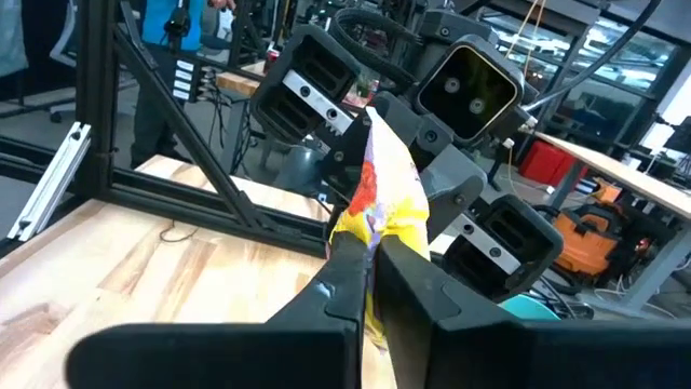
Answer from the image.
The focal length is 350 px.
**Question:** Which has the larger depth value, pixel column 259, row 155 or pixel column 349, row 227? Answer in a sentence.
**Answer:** Given pixel column 259, row 155 and pixel column 349, row 227, the farther one from the lens is pixel column 259, row 155.

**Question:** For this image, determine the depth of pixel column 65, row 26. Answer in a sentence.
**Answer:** The camera sees pixel column 65, row 26 at a depth of 8 feet.

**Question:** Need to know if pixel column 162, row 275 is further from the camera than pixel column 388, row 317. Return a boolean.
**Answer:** true

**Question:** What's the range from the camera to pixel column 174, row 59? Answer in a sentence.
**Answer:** The picture puts pixel column 174, row 59 at a depth of 5 feet.

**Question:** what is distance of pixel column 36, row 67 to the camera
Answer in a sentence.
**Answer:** The estimated depth of pixel column 36, row 67 from the camera is 8 feet.

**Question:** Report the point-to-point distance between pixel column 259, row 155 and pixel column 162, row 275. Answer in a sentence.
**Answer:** The straight-line distance between pixel column 259, row 155 and pixel column 162, row 275 is 8 feet.

